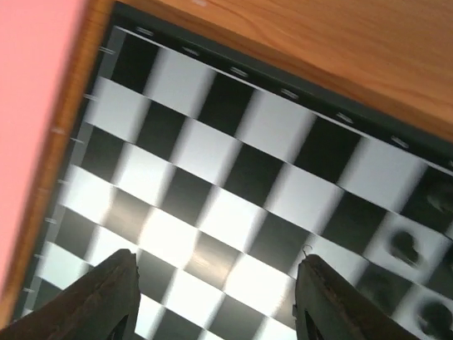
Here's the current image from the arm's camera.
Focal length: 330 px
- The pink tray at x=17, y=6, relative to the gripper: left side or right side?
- Hmm, left.
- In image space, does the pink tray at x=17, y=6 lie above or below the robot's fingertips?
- In the image, the pink tray at x=17, y=6 is above the robot's fingertips.
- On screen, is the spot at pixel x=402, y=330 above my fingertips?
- No.
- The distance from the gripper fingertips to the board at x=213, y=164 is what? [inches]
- The gap is 4.3 in.
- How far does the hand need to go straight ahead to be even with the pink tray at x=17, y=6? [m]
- 0.178 m.
